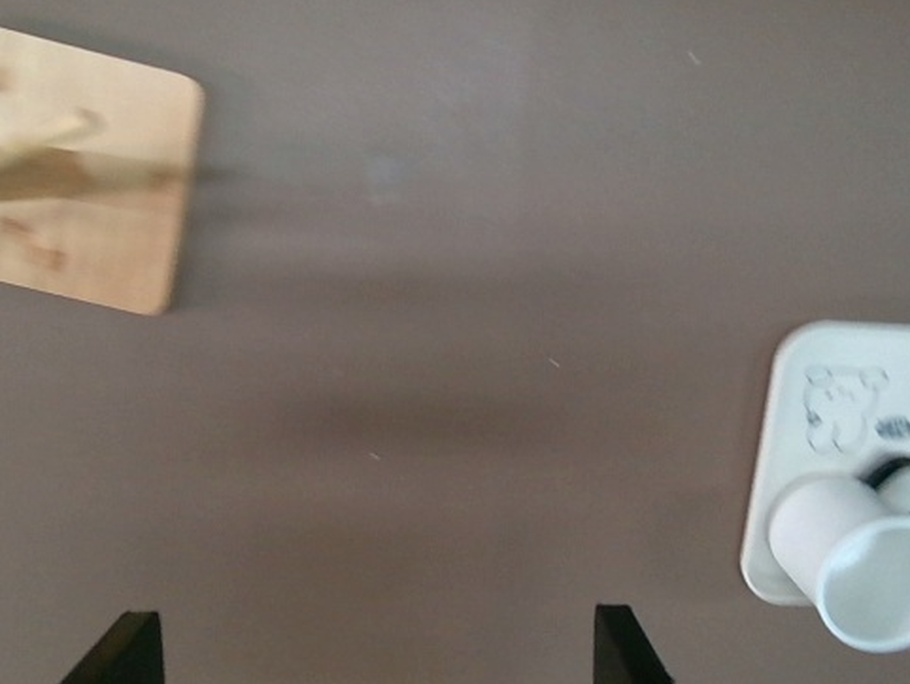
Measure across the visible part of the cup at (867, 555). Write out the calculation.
True span ≈ 12.2 cm
Edges: (850, 474), (888, 650)
Span in pixels = √((888 − 850)² + (650 − 474)²) = 180 px
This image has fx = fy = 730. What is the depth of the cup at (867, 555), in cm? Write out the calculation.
Depth = focal length × true span ÷ span in pixels = 730 × 12.2 ÷ 180 = 49.5 cm
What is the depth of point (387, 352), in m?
0.514
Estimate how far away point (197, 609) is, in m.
0.559
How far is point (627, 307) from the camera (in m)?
0.510
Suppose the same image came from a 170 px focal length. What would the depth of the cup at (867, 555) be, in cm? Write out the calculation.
Depth = focal length × true span ÷ span in pixels = 170 × 12.2 ÷ 180 = 11.5 cm
